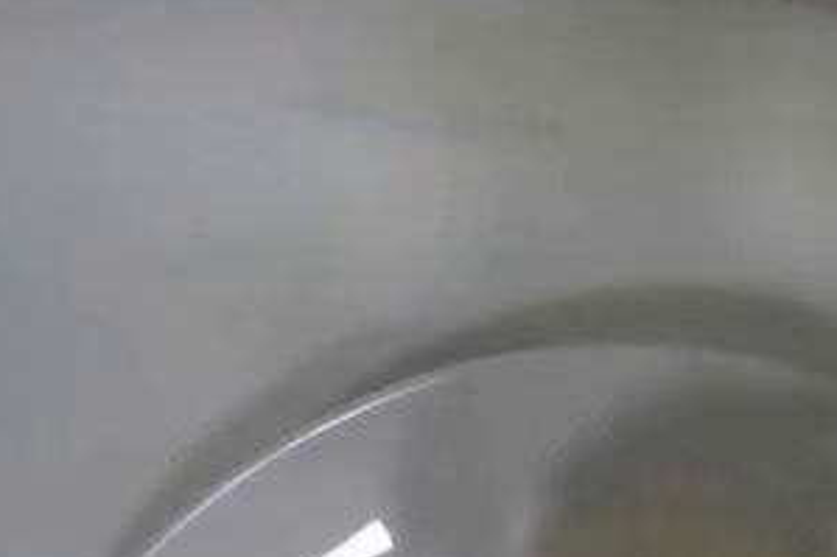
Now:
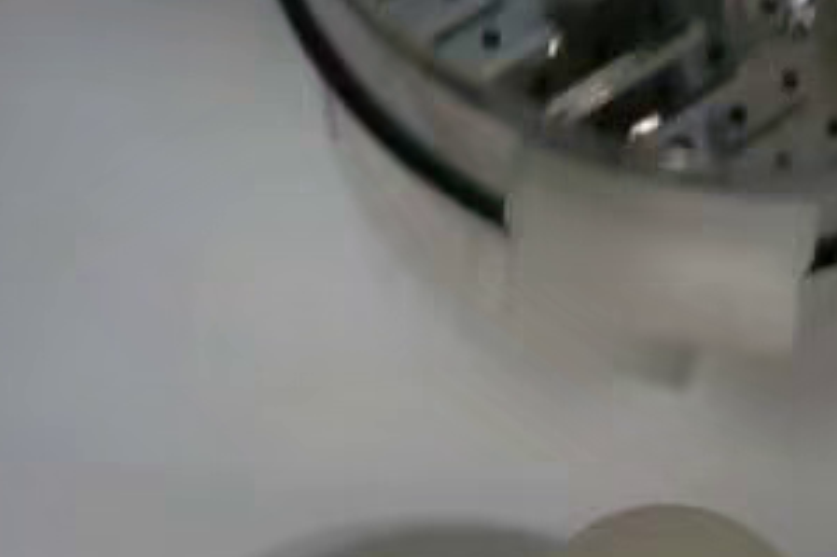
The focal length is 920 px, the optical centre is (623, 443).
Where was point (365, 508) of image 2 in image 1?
[509, 264]
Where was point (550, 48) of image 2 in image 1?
out of view
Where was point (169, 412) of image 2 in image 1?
[198, 122]
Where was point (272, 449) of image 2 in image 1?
[360, 174]
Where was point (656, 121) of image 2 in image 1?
out of view
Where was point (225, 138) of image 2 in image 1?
out of view
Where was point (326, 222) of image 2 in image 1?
out of view
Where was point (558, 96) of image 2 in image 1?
out of view
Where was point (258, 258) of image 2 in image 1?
out of view
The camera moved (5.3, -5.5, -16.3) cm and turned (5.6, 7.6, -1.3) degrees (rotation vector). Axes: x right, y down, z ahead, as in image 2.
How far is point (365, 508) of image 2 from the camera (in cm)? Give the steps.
Same point in image 1: (509, 264)
Lens distortion: small
Corrected for the turn = (509, 264) rotated by (-5.6, -7.6, 1.3) degrees = (388, 349)
Shift in y = 349 - 508 = -159 px
Pixels from centre = 349 - 443 = -94 px
Depth = (focal length × move down - pixels from centre × move ahead) / shift = (920 × (-5.5) - (-94) × (-16.3)) / (-159) = (-5060 - 1532.2) / (-159) = -6592.2 / (-159) = 41.5 cm
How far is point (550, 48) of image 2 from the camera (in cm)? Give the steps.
Same point in image 1: out of view, so can't triangulate
Estimated depth ≈ 31.0 cm
